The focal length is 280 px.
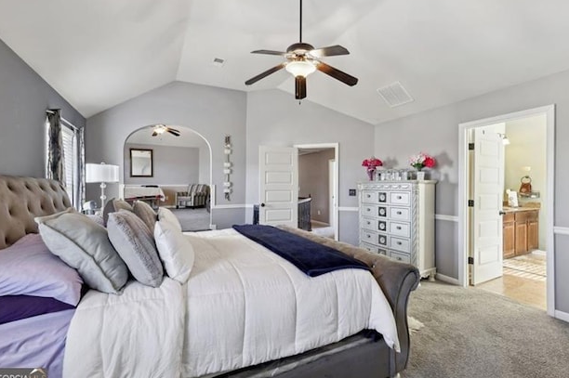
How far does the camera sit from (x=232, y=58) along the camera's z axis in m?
4.00

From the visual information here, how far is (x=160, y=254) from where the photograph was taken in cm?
161

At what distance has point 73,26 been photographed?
2.29m

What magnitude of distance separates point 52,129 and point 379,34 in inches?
143

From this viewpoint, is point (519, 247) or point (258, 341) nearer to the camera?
point (258, 341)

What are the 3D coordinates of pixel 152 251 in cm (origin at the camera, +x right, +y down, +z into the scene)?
(-75, 35, 158)

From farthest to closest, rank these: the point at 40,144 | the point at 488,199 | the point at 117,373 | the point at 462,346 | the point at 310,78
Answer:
the point at 310,78 > the point at 488,199 > the point at 40,144 > the point at 462,346 > the point at 117,373

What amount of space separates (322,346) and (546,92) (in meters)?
3.39

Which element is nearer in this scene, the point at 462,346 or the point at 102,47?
the point at 462,346

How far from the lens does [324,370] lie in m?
1.60

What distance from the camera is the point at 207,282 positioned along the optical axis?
1.53m

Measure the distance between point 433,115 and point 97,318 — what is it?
4455 millimetres

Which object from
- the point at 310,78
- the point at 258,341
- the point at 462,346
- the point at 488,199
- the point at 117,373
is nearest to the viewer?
the point at 117,373

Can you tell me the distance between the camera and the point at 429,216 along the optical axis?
3.94 meters

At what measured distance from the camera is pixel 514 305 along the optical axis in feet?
10.1

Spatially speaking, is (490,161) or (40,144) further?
(490,161)

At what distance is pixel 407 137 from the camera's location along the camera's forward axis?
4481mm

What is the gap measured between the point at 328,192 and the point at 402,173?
433cm

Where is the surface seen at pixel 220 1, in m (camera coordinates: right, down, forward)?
(-0.62, -1.84, 2.73)

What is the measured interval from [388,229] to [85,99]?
179 inches

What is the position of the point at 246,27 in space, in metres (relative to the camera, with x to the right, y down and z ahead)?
(-0.43, -1.86, 3.20)

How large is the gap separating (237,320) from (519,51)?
3.51 m

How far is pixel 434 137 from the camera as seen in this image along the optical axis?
406cm
